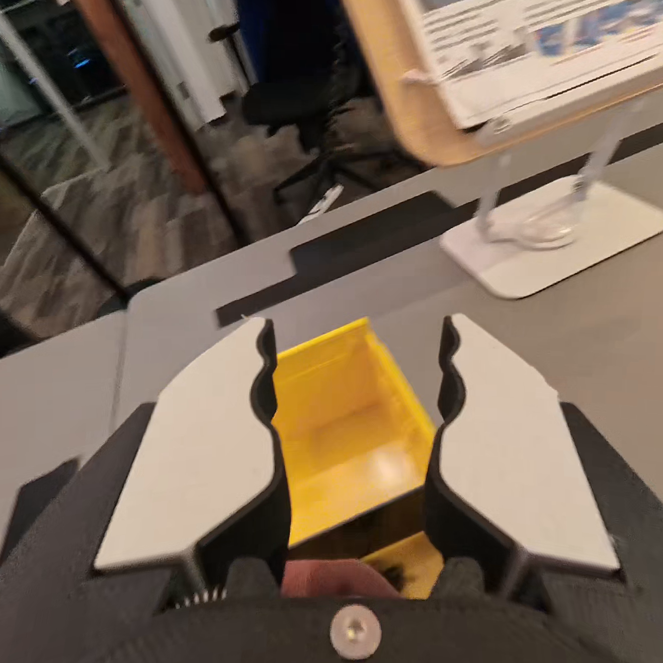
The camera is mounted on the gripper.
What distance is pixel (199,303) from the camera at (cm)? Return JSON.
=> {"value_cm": 62.7}
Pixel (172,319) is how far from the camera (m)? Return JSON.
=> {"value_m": 0.617}
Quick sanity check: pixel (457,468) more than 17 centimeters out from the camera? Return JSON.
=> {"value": false}
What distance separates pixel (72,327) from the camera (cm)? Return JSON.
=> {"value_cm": 207.8}
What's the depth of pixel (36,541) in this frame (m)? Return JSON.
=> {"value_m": 0.065}
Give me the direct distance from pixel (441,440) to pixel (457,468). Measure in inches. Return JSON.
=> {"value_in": 0.3}
